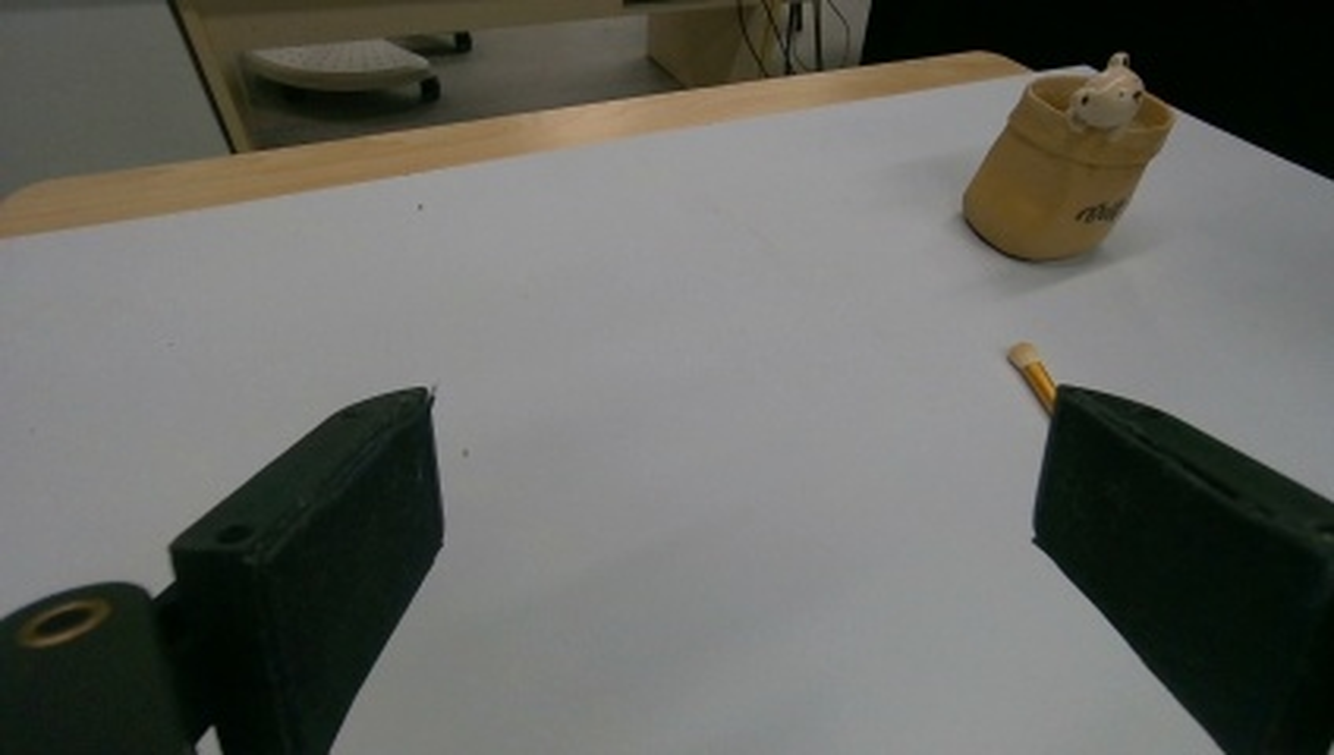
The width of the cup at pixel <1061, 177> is 3 in.
